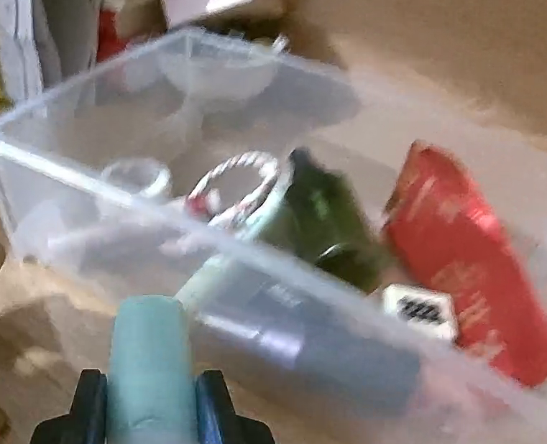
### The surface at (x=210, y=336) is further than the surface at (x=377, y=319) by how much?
Around 4.9cm, I think.

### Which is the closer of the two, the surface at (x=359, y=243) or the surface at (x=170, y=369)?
It's the surface at (x=170, y=369).

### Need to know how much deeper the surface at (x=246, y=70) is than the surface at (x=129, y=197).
Depth difference is 13.0cm.

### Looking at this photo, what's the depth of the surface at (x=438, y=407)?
The depth is 12.4cm.

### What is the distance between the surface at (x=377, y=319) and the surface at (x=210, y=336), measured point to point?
roughly 7.5cm

